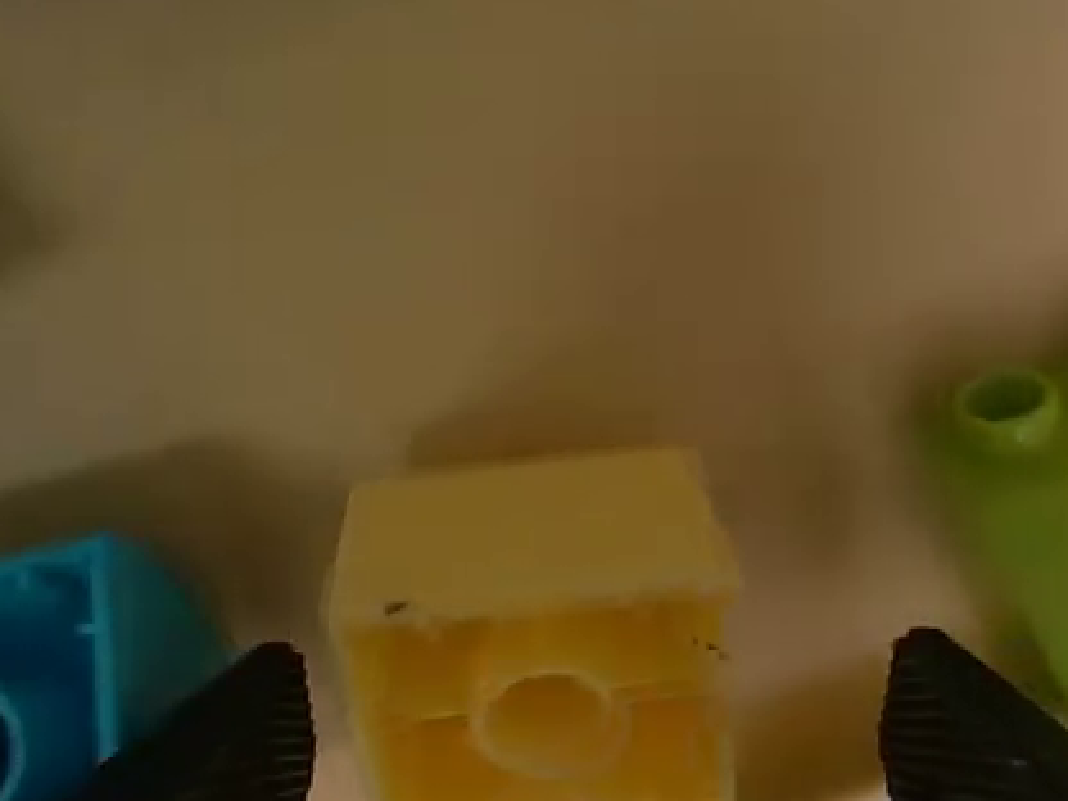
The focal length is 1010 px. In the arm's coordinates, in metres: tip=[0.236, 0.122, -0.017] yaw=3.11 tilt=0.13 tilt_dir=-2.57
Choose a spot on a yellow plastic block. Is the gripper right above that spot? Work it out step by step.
Yellow plastic block: pixel (553, 730)
Spot straight below the gripper: (602, 694)
Error right in the picture ≈ -0.005 m
Error up in the picture ≈ 0.002 m
Picture right, in the arm's axes = (cos(yaw), sin(yaw)) = (cos(3.11), sin(3.11)) = (-1.000, 0.032)
Picture up, in the arm's axes = (-sin(yaw), cos(yaw)) = (-0.032, -1.000)
Move = error right × picture right + error up × picture up = -0.005 × (-1.000, 0.032) + 0.002 × (-0.032, -1.000) = (0.005, -0.002) m
Goal = tip + move = (0.236, 0.122) + (0.005, -0.002) = (0.241, 0.120) m
Distance to move = √(0.005² + (-0.002)²) = 0.005 m
Lined up (within 0.02 m)? 0.005 < 0.02, so yes
